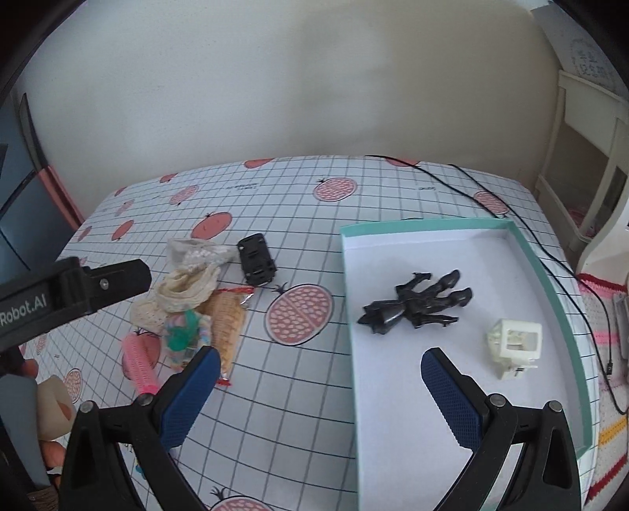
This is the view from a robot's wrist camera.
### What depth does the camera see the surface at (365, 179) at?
14.4 in

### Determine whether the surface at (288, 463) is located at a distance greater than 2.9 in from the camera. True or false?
True

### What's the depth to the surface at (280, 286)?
10.1 in

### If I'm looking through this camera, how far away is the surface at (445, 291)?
8.7 in

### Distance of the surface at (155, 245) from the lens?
13.5 in

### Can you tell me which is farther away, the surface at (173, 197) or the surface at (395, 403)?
The surface at (173, 197)

